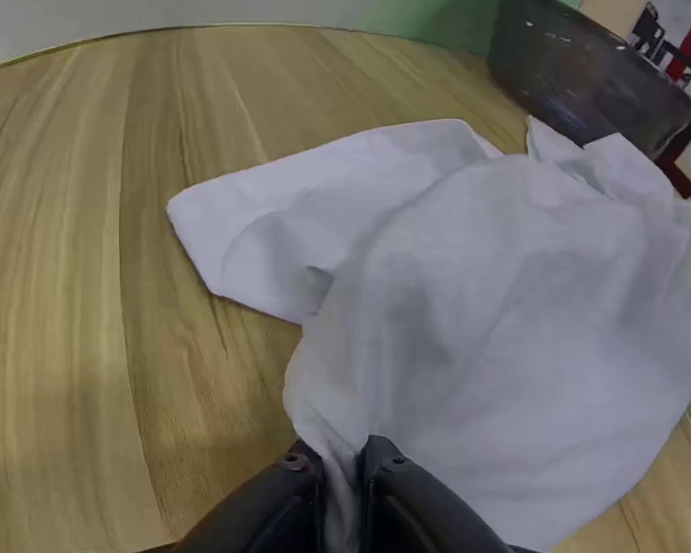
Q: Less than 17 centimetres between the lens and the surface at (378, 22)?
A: Nope.
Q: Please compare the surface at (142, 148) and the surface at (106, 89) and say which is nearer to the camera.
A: The surface at (142, 148).
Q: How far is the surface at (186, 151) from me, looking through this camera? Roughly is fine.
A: 20 centimetres.
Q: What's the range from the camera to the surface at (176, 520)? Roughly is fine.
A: 9 centimetres.
